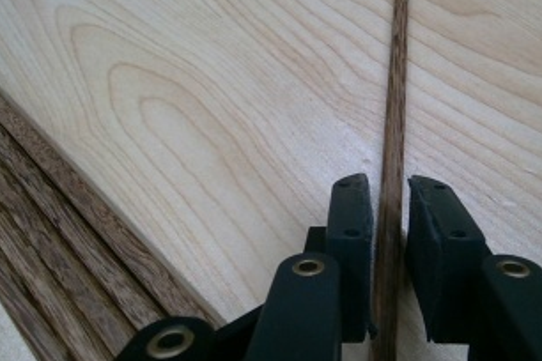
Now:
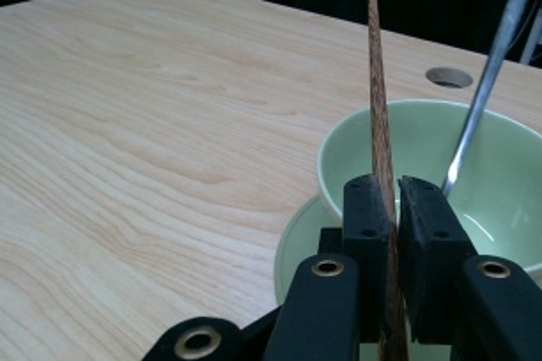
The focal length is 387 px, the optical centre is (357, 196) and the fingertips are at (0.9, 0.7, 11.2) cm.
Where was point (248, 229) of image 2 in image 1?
[535, 107]
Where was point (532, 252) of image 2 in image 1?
out of view
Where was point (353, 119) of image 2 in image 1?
out of view
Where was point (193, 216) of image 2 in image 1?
[442, 67]
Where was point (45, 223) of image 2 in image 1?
[223, 35]
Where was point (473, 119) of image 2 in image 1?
out of view
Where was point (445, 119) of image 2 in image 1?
out of view
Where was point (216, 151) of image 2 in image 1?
out of view
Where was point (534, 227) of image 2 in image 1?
out of view
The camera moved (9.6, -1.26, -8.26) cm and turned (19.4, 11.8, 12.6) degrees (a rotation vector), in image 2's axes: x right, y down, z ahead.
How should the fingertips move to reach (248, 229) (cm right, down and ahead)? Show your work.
Match in image 1: (535, 107)
Lens distortion: small
With the camera's turn undone = (535, 107) rotated by (-19.4, -11.8, -12.6) degrees = (434, 216)
Parallax in x = 434 - 248 = 186 px
Pixels from centre = 434 - 357 = 77 px
Depth = (focal length * move right - pixels from centre * move ahead) / parallax = (387 * 9.6 - 77 * (-8.26)) / 186 = (3715.2 - (-636.02)) / 186 = 4351.22 / 186 = 23.4 cm
Right of the camera = (x - centre x) * depth / focal length = (248 - 357) * 23.4 / 387 = -6.6 cm
Down from the camera = (y - centre y) * depth / focal length = (229 - 196) * 23.4 / 387 = 2.0 cm
Offset = (right, down, depth) - fingertips = (-6.6, 2.0, 23.4) - (0.9, 0.7, 11.2) = (-7.5, 1.3, 12.2) cm
Between the fingers? no
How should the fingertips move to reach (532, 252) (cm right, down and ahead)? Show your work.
Match in image 1: out of view, so can't triangulate
Estimated depth ≈ 18.8 cm
Right of the camera = (x - centre x) * depth / focal length = (532 - 357) * 18.8 / 387 = 8.5 cm
Down from the camera = (y - centre y) * depth / focal length = (252 - 196) * 18.8 / 387 = 2.7 cm
Offset = (right, down, depth) - fingertips = (8.5, 2.7, 18.8) - (0.9, 0.7, 11.2) = (7.6, 2.0, 7.6) cm
Between the fingers? no
